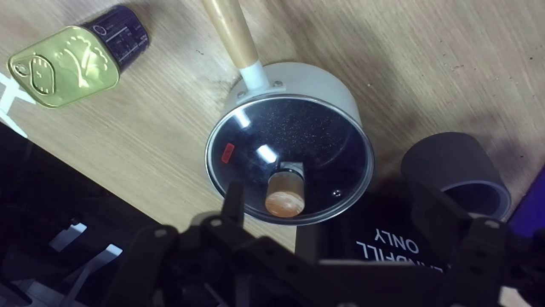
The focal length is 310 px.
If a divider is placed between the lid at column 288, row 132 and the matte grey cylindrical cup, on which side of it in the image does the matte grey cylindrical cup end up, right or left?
Right.
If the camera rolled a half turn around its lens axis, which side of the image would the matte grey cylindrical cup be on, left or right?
Left.
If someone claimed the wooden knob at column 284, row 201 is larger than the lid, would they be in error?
Yes.
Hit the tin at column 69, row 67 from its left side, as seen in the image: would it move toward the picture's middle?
Yes.
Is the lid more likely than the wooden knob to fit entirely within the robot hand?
No.
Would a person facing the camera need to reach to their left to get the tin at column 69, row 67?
No.
